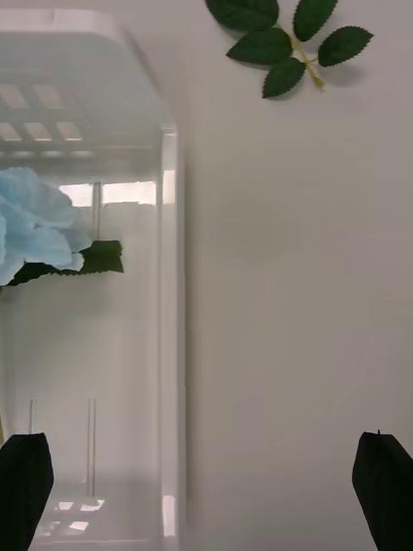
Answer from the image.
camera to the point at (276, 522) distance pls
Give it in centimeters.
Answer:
That's 27.4 cm.
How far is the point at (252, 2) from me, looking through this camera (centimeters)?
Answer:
Looks like 31.1 cm.
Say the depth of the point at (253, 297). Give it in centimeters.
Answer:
It's roughly 29.4 cm from the lens.
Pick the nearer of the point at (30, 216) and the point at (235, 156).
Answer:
The nearer one is the point at (30, 216).
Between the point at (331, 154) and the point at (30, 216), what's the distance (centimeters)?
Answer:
Best guess: 25.3 cm.
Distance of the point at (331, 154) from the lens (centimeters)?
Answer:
Roughly 30.9 cm.
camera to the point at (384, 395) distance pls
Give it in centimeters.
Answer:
It's 28.6 cm away.
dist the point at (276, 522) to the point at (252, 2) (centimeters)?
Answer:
roughly 45.3 cm
